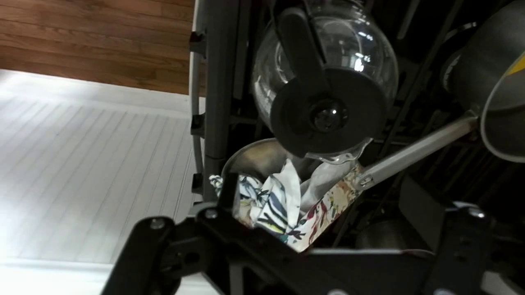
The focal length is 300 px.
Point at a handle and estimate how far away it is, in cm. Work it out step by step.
Pixel: (398, 161)
Endpoints: (354, 185), (477, 117)
Apparent span = √((477 − 354)² + (185 − 117)²) = 141 px
True span ≈ 16.1 cm
Depth = focal length × true span ÷ apparent span = 300 × 16.1 ÷ 141 = 34.3 cm
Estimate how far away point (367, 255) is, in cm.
9.5
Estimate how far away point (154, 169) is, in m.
1.142
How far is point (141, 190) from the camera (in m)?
1.062
